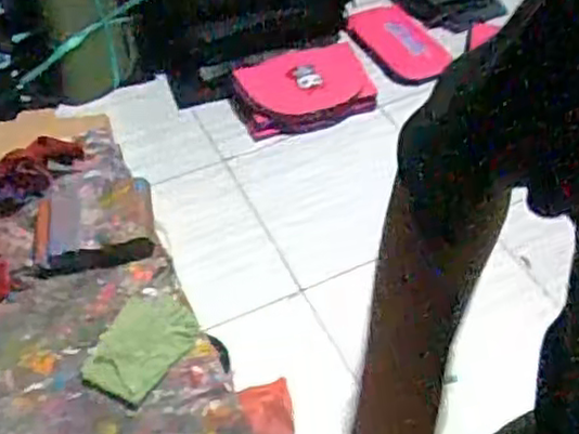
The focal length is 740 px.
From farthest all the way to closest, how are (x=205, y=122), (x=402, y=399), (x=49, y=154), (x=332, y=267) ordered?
(x=205, y=122) > (x=332, y=267) > (x=49, y=154) > (x=402, y=399)

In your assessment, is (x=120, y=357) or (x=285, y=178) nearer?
(x=120, y=357)

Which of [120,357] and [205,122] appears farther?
[205,122]

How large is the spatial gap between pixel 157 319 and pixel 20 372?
0.107 meters

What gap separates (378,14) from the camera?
1.988 m

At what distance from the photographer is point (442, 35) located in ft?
6.344

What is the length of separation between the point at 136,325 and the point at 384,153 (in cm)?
118.5

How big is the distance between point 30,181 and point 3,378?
18.7cm

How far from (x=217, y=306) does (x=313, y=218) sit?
0.294 m

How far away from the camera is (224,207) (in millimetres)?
1564

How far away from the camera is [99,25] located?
1.767 meters

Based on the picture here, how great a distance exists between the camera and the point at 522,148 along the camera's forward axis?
43.6cm

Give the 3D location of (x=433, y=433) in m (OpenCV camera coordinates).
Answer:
(0.087, 0.132, 0.455)

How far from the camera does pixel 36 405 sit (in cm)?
53.6

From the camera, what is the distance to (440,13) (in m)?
1.993

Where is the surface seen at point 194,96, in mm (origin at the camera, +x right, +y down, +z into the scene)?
(-227, -289, 1763)

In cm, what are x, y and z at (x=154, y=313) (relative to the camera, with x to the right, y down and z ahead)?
(-10.6, 7.6, 58.5)

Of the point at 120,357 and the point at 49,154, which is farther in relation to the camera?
the point at 49,154

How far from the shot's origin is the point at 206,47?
2002 millimetres

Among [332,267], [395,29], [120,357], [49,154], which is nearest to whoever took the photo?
[120,357]

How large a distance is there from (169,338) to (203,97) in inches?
50.50

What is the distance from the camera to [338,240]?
157.5 cm

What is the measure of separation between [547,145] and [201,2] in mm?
1512
